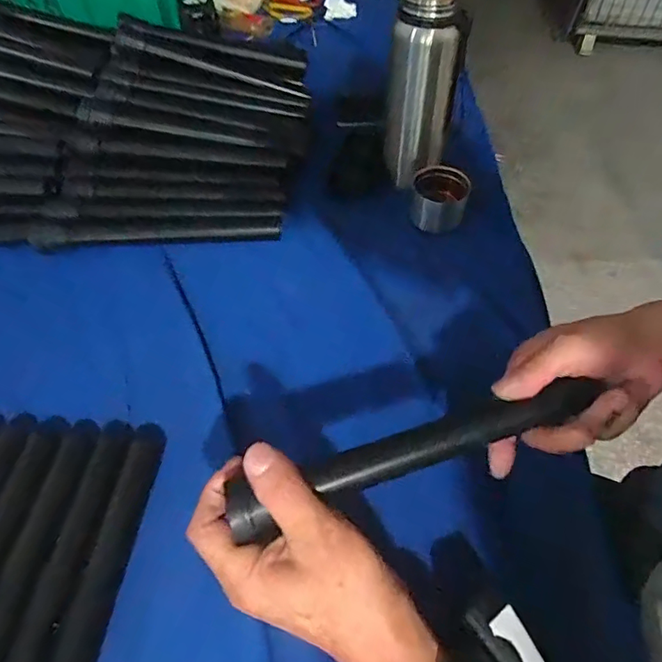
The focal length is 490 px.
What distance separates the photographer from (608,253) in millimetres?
1518

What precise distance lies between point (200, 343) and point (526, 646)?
33.1cm

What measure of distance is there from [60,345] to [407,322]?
322 mm

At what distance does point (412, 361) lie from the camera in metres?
0.435

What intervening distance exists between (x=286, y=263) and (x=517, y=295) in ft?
0.770

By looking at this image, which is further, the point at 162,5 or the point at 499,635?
the point at 162,5

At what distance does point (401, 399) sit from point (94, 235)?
35.8 cm

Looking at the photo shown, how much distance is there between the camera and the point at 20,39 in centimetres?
62.1

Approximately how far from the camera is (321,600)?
0.880 ft

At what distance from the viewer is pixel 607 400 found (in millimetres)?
317

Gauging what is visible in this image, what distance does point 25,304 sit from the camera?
49.0cm

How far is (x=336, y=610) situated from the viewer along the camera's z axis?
0.874 ft

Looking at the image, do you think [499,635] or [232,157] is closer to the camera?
[499,635]

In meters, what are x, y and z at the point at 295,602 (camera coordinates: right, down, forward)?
(-0.017, 0.138, 0.270)

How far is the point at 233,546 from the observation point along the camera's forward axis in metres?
0.285

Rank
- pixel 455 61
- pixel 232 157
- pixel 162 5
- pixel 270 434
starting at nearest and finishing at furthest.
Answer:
pixel 270 434
pixel 455 61
pixel 232 157
pixel 162 5

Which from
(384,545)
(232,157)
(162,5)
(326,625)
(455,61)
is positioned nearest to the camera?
(326,625)

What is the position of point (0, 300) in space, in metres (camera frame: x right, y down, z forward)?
(-0.311, -0.031, 0.490)

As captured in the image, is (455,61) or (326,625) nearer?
(326,625)

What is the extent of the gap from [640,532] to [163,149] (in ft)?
1.966

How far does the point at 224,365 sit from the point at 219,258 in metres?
0.128

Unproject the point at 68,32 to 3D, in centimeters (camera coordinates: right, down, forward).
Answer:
(-35.0, -40.2, 64.8)

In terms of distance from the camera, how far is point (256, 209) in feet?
1.789
